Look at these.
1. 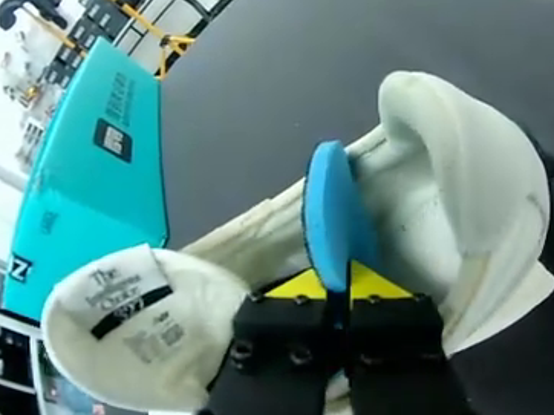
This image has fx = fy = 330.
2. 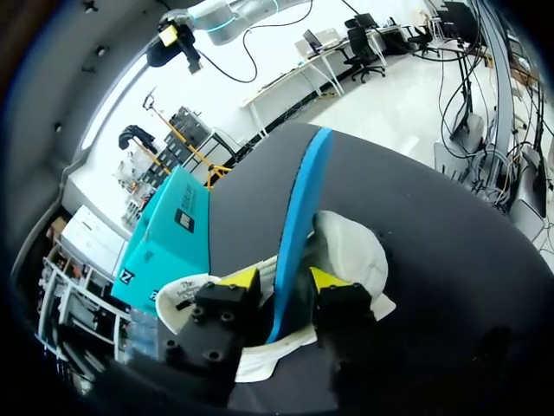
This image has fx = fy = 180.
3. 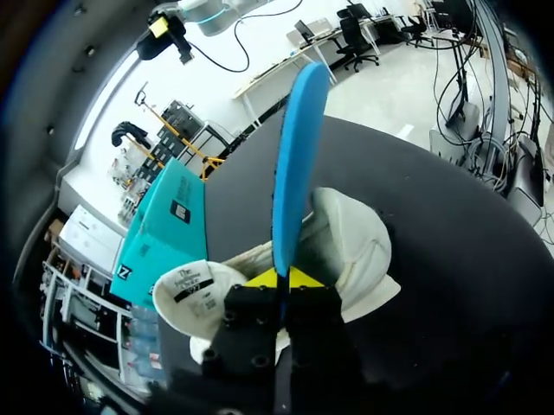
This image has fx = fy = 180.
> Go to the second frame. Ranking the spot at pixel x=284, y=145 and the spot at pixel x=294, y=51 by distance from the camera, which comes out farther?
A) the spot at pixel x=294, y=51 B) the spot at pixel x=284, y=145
A) the spot at pixel x=294, y=51
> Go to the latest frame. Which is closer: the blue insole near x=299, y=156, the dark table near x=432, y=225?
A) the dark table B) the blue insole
B) the blue insole
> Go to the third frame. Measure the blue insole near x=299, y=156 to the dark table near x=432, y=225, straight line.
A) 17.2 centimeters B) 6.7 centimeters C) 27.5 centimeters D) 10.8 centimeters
A) 17.2 centimeters
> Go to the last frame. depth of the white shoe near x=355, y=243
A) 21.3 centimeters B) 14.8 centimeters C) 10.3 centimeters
C) 10.3 centimeters
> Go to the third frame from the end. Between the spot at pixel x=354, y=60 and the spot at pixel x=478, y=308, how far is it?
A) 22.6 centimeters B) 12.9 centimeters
A) 22.6 centimeters
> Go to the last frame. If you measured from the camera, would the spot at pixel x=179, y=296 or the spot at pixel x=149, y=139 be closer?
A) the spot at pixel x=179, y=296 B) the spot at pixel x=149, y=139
A) the spot at pixel x=179, y=296
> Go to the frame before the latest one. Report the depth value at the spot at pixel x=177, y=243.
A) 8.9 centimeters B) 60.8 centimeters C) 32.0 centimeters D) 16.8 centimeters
C) 32.0 centimeters
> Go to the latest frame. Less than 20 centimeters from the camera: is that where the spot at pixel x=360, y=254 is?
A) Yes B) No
A) Yes
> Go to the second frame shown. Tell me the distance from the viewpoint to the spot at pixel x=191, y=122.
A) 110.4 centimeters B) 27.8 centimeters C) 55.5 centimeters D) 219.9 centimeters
D) 219.9 centimeters
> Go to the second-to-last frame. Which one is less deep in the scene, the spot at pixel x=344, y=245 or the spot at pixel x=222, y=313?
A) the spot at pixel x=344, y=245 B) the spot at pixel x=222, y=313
B) the spot at pixel x=222, y=313
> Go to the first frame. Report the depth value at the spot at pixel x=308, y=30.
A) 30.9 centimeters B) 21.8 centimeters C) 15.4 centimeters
A) 30.9 centimeters
